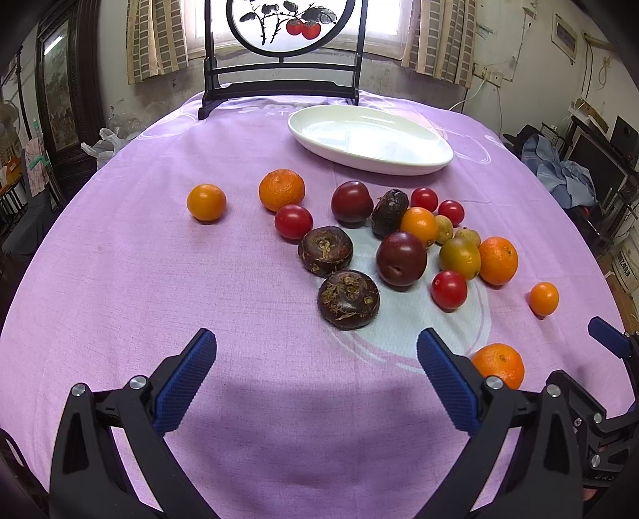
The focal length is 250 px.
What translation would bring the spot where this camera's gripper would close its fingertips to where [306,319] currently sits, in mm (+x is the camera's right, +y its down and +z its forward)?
(-6, 4, 34)

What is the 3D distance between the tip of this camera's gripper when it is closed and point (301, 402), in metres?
0.049

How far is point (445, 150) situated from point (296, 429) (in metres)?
0.397

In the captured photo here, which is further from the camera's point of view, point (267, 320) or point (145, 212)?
point (145, 212)

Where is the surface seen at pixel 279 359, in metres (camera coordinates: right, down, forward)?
(-0.023, 0.061, 0.146)

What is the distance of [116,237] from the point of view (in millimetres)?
199

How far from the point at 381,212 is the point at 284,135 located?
244mm

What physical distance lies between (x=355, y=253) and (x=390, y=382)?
0.110m

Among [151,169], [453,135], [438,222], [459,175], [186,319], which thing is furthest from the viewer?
[453,135]

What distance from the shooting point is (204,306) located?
0.165m

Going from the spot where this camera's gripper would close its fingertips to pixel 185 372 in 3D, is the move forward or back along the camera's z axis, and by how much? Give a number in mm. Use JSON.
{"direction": "back", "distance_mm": 54}

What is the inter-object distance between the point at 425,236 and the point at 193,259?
197 millimetres

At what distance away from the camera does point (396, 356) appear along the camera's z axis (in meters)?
0.148

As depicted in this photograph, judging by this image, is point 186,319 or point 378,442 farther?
point 186,319

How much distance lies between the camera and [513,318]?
0.548 feet

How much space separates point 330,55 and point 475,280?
1.135 meters

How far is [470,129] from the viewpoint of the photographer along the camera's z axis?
18.50 inches

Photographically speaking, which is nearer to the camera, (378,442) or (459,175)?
(378,442)

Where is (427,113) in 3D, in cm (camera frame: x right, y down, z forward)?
(28.5, -38.3, 49.6)

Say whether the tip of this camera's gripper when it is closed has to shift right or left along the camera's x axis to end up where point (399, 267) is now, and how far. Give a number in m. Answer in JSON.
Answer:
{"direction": "right", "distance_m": 0.059}

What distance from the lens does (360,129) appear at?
1.247ft

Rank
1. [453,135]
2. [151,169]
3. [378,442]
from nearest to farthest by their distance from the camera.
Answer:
[378,442] < [151,169] < [453,135]

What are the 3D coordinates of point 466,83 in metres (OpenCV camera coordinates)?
(0.656, -0.784, 0.701)

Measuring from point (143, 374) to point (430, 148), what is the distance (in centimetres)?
46.4

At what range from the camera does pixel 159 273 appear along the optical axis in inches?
7.02

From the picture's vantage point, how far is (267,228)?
21.9 centimetres

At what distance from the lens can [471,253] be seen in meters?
0.171
